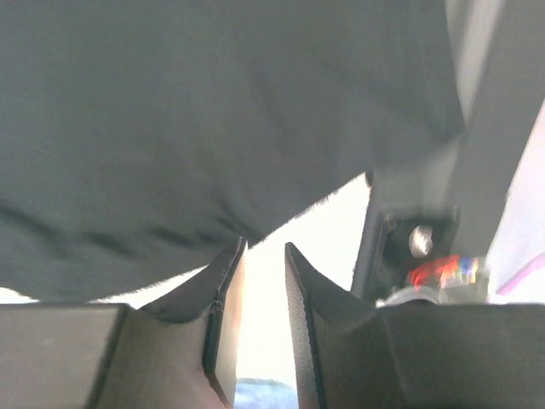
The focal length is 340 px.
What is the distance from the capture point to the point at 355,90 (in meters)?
0.228

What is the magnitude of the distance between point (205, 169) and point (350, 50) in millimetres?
125

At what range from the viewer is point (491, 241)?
30.8 cm

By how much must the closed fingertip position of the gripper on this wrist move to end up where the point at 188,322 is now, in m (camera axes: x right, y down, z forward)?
(-0.012, 0.002, -0.090)

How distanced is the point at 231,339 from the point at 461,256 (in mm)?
280

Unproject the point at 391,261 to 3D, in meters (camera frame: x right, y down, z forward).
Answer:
(0.111, 0.047, 0.296)

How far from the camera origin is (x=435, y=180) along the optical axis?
0.269 metres

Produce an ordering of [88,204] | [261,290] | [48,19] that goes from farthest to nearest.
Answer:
1. [261,290]
2. [88,204]
3. [48,19]

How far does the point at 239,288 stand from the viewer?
0.136m

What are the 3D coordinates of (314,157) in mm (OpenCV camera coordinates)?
(36, -37, 245)

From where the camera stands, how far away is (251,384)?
1.115 feet

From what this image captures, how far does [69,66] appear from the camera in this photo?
0.642ft

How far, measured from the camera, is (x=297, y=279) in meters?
0.100

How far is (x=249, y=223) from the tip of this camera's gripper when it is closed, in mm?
112

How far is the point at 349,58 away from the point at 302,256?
0.157 meters

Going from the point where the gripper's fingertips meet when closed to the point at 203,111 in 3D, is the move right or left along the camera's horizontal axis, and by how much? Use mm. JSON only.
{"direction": "left", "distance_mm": 40}

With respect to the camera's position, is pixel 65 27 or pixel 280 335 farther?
pixel 280 335

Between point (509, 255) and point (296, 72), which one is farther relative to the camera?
point (509, 255)

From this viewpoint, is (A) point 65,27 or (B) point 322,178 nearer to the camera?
(A) point 65,27

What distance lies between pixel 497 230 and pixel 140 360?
0.346 meters

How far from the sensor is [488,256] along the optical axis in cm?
31.6

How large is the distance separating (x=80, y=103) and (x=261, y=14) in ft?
0.407

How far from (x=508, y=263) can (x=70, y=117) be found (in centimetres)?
39.6

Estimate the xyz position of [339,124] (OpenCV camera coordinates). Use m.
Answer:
(0.052, -0.059, 0.237)

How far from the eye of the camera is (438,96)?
0.239m

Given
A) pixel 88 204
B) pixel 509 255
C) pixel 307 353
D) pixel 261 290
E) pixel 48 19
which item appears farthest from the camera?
pixel 509 255

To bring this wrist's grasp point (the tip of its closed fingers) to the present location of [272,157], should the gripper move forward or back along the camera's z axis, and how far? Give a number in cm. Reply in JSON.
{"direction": "forward", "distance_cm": 9.1}
